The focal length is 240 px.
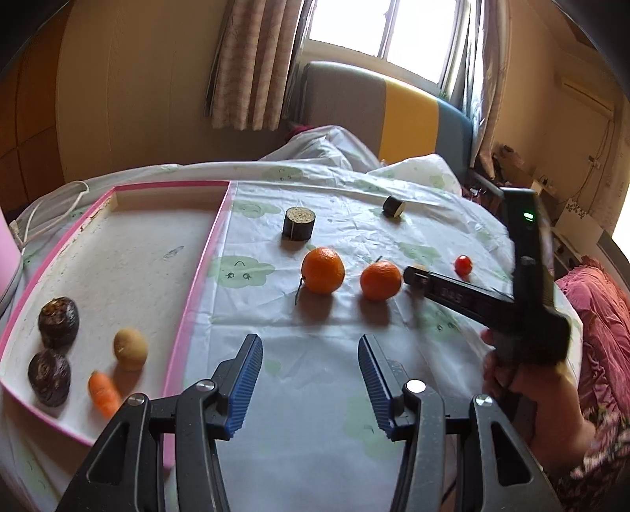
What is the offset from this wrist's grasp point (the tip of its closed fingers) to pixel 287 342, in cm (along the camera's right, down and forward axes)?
(-1.6, 1.5, 4.3)

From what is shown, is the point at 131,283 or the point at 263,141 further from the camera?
the point at 263,141

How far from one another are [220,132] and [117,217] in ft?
3.227

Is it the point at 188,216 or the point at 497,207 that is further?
the point at 497,207

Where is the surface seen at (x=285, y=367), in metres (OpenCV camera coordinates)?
(-0.017, 0.063, 0.158)

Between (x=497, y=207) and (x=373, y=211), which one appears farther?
(x=497, y=207)

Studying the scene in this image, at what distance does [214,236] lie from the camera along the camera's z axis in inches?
8.52

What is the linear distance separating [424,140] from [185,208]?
1.298 metres

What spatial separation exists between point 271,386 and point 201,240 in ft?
0.541

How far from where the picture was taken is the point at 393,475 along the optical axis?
4.23 inches

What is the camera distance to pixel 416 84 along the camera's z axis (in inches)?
43.36

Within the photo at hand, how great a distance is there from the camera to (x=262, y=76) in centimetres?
73.1

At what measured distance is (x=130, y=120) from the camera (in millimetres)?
799

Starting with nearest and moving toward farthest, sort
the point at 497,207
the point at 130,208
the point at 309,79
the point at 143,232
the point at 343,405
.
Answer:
the point at 343,405, the point at 143,232, the point at 130,208, the point at 309,79, the point at 497,207

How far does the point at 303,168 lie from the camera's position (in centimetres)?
40.7

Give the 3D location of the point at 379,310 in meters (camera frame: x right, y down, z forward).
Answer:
(0.064, 0.033, 0.215)

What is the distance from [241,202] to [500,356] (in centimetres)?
33.5

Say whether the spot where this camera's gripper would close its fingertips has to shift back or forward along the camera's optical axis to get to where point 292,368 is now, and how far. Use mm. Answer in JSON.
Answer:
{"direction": "forward", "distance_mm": 27}

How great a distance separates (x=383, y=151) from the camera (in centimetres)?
105.2

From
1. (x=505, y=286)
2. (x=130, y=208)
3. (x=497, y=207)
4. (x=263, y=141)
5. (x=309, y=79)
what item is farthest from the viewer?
(x=497, y=207)

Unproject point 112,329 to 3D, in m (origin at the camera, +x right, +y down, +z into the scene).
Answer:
(-0.155, 0.042, 0.139)

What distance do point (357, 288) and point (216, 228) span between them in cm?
14.9

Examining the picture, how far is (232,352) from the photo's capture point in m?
0.157

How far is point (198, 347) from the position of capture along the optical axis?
153mm

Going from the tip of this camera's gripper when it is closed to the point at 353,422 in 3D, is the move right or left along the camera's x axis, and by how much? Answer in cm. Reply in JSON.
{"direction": "right", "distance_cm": 2.8}

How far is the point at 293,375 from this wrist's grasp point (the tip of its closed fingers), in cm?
4.2

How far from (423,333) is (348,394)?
9.9cm
